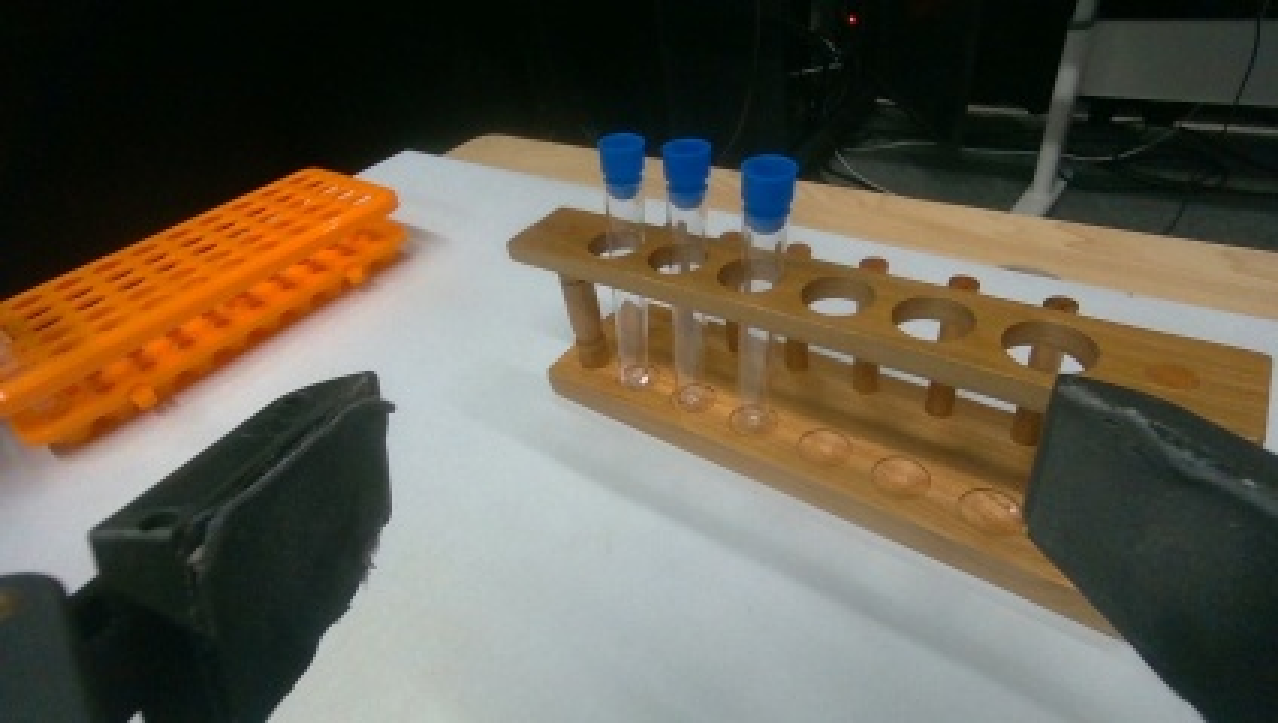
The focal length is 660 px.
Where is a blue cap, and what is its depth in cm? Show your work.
Position in the image: (770, 173)
Edges: (770, 155), (770, 230)
Span in pixels = 230 - 155 = 75 px
Real span ≈ 2.2 cm
Depth = focal length × real span / span in pixels = 660 × 2.2 / 75 = 19.4 cm
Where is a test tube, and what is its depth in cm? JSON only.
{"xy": [685, 152], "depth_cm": 22.1}
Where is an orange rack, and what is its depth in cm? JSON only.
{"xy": [119, 332], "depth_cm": 34.5}
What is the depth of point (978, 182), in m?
1.678
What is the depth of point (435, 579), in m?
0.250
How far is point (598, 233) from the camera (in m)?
0.263
